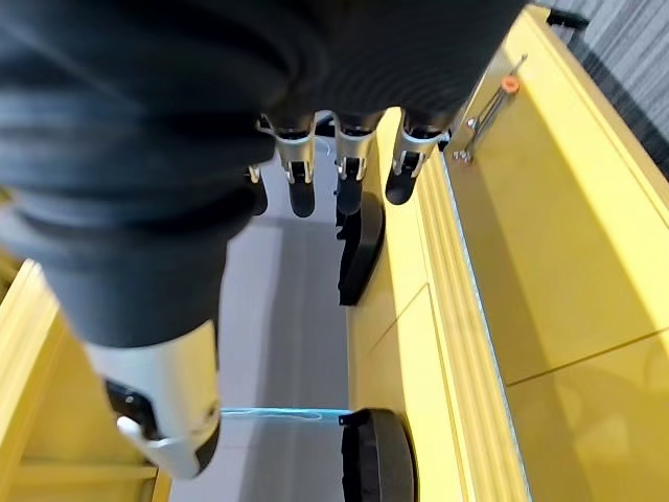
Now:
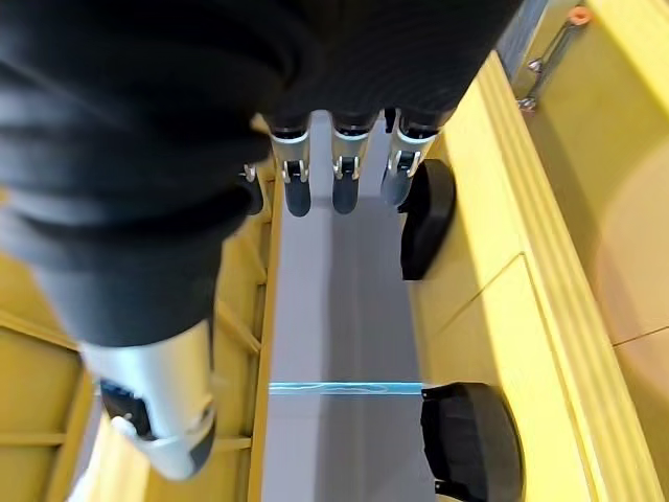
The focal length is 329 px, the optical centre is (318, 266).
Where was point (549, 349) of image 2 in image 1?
[441, 376]
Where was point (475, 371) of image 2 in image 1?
[387, 399]
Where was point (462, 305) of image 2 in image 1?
[382, 333]
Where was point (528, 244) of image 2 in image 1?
[432, 275]
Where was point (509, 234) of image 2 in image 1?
[419, 266]
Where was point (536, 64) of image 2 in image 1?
[473, 122]
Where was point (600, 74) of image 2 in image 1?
[524, 137]
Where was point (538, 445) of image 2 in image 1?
[430, 472]
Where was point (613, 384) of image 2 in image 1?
[494, 413]
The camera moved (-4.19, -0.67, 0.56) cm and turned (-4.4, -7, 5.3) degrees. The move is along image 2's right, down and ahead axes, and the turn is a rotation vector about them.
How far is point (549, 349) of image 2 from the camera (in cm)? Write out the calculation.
In image 1: (441, 376)
Lens distortion: small
Corrected for the turn = (441, 376) rotated by (4.4, 7, -5.3) degrees = (495, 340)
Disparity in x = 495 − 549 = -54 px
Pixels from centre = 495 − 318 = 177 px
Depth = (focal length × move right − pixels from centre × move ahead) / disparity = (329 × (-4.19) − 177 × 0.56) / (-54) = (-1378.51 − 99.12) / (-54) = -1477.63 / (-54) = 27.4 cm
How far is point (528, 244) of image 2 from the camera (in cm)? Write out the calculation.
In image 1: (432, 275)
Lens distortion: small
Corrected for the turn = (432, 275) rotated by (4.4, 7, -5.3) degrees = (479, 236)
Disparity in x = 479 − 528 = -49 px
Pixels from centre = 479 − 318 = 161 px
Depth = (focal length × move right − pixels from centre × move ahead) / disparity = (329 × (-4.19) − 161 × 0.56) / (-49) = (-1378.51 − 90.16) / (-49) = -1468.67 / (-49) = 30.0 cm
